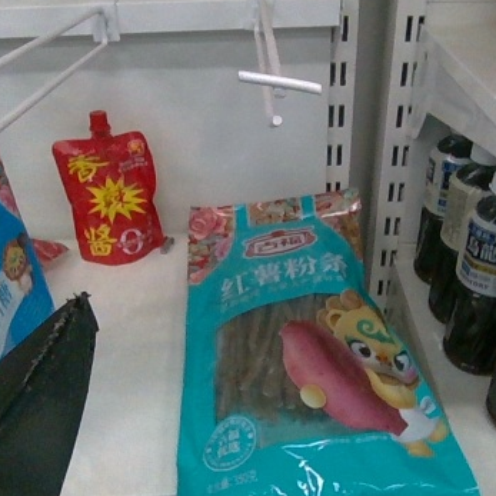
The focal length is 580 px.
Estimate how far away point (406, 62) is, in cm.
61.5
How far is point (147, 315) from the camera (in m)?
0.569
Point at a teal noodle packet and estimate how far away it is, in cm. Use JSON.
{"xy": [313, 420], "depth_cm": 40.5}
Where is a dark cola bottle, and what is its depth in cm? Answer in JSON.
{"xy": [448, 157], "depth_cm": 60.6}
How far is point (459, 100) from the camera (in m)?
0.474
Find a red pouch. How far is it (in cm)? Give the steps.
Position in the image: (107, 175)
Edge pixels: (68, 198), (155, 175)
Apparent size = sqrt((155 - 68)**2 + (198 - 175)**2) = 90 px
Real size ~ 9.4 cm
Depth = focal length * real size / apparent size = 580 * 9.4 / 90 = 60.6 cm
